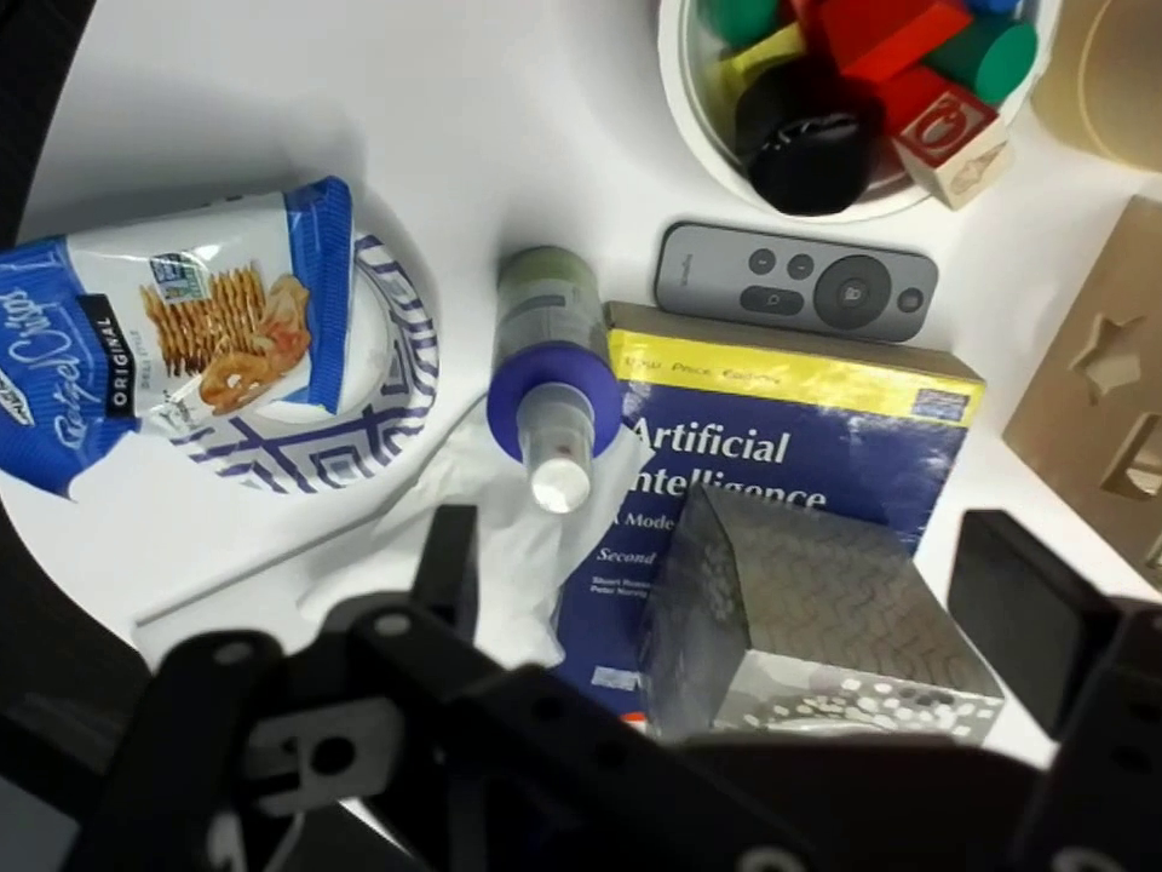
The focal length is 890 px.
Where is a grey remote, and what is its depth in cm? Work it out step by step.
Position in the image: (768, 280)
Opposite edges: (660, 264), (930, 301)
Size in pixels = √((930 − 660)² + (301 − 264)²) = 273 px
Actual size ≈ 13.7 cm
Depth = focal length × actual size ÷ size in pixels = 890 × 13.7 ÷ 273 = 44.7 cm
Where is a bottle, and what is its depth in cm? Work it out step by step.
Position in the image: (553, 401)
Opposite edges: (492, 380), (615, 380)
Size in pixels = 615 − 492 = 123 px
Actual size ≈ 4.5 cm
Depth = focal length × actual size ÷ size in pixels = 890 × 4.5 ÷ 123 = 32.6 cm
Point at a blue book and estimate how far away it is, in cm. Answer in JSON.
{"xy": [816, 422], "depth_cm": 43.4}
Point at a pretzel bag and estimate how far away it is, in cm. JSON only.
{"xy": [149, 325], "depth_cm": 37.9}
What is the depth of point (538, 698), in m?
0.093
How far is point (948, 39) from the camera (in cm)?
34.3
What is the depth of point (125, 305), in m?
0.368
